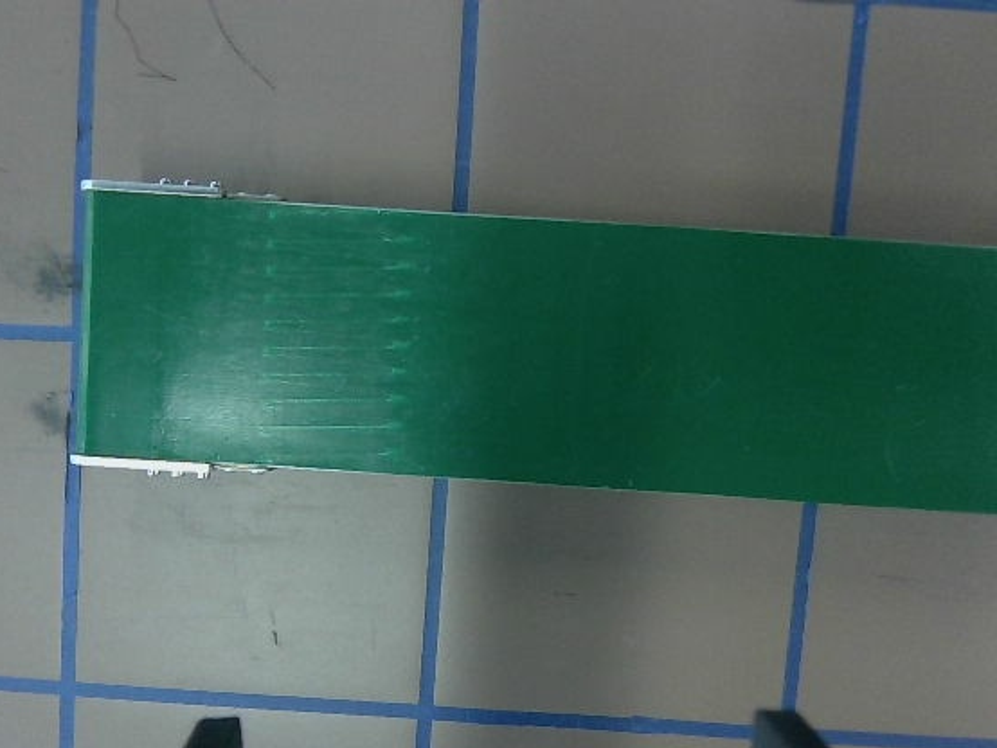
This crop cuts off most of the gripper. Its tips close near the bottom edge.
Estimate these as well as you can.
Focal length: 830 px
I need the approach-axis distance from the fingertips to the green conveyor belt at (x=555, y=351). 31.6 cm.
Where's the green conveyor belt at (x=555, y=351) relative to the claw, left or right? Right.
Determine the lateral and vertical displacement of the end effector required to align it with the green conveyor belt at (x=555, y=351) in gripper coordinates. Right: 6.0 cm; up: 7.1 cm.
